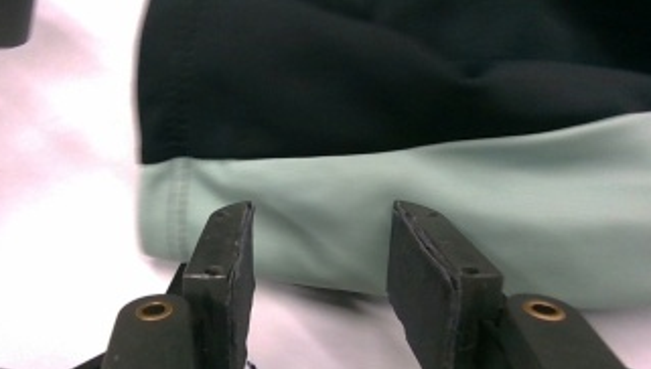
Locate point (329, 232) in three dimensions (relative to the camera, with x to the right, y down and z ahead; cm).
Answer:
(0.1, 1.2, 10.7)

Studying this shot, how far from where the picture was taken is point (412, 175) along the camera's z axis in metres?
0.112

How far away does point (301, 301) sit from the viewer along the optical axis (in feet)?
0.397

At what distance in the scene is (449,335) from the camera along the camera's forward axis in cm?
7.0

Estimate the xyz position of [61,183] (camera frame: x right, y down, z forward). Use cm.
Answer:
(-9.2, -0.1, 14.6)

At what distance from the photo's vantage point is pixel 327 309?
0.124 m

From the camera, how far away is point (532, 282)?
0.109 metres

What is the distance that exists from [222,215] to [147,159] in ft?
0.163

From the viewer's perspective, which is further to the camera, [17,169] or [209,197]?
[17,169]

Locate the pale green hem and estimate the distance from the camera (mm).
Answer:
[467,215], 107 mm

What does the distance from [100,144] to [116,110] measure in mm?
17

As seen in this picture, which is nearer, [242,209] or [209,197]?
[242,209]

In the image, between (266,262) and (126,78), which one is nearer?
(266,262)

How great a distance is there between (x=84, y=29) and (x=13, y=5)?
80 millimetres

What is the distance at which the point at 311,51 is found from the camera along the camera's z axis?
13.5 centimetres

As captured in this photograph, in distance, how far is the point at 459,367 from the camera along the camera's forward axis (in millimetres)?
71

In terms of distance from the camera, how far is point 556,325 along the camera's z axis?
0.209 ft

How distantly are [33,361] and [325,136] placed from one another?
0.348ft
